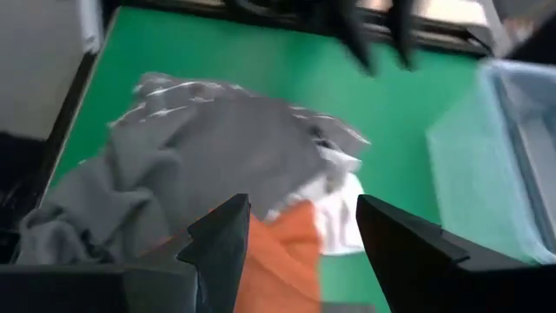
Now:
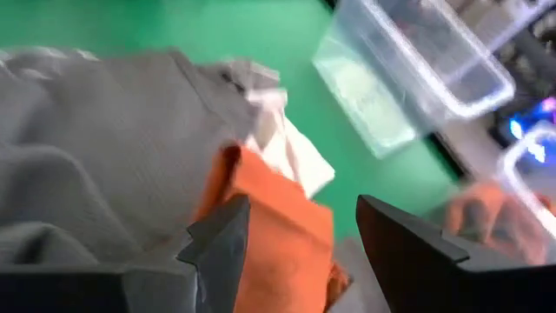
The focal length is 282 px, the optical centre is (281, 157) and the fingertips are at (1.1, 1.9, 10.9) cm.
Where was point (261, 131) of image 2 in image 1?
[323, 185]
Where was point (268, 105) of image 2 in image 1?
[341, 164]
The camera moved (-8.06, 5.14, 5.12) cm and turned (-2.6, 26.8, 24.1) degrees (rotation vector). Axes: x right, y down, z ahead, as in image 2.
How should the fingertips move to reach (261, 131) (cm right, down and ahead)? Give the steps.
Same point in image 1: (323, 185)
Lens distortion: small
Without the rotation = (323, 185) rotated by (2.6, -26.8, -24.1) degrees = (197, 181)
Disparity in x = 197 - 261 = -64 px
Pixels from centre = 197 - 281 = -84 px
Depth = (focal length × move right - pixels from centre × move ahead) / disparity = (282 × (-8.06) - (-84) × 5.12) / (-64) = (-2272.92 - (-430.08)) / (-64) = -1842.84 / (-64) = 28.8 cm
Right of the camera = (x - centre x) × depth / focal length = (261 - 281) × 28.8 / 282 = -2.0 cm
Down from the camera = (y - centre y) × depth / focal length = (131 - 157) × 28.8 / 282 = -2.7 cm
Offset = (right, down, depth) - fingertips = (-2.0, -2.7, 28.8) - (1.1, 1.9, 10.9) = (-3.1, -4.6, 17.9) cm
Between the fingers? no
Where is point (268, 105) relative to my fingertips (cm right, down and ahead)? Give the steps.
Same point in image 1: (341, 164)
Lens distortion: small
Without the rotation = (341, 164) rotated by (2.6, -26.8, -24.1) degrees = (205, 154)
Disparity in x = 205 - 268 = -63 px
Pixels from centre = 205 - 281 = -76 px
Depth = (focal length × move right - pixels from centre × move ahead) / disparity = (282 × (-8.06) - (-76) × 5.12) / (-63) = (-2272.92 - (-389.12)) / (-63) = -1883.8 / (-63) = 29.9 cm
Right of the camera = (x - centre x) × depth / focal length = (268 - 281) × 29.9 / 282 = -1.4 cm
Down from the camera = (y - centre y) × depth / focal length = (105 - 157) × 29.9 / 282 = -5.5 cm
Offset = (right, down, depth) - fingertips = (-1.4, -5.5, 29.9) - (1.1, 1.9, 10.9) = (-2.5, -7.4, 19.0) cm
Between the fingers? no
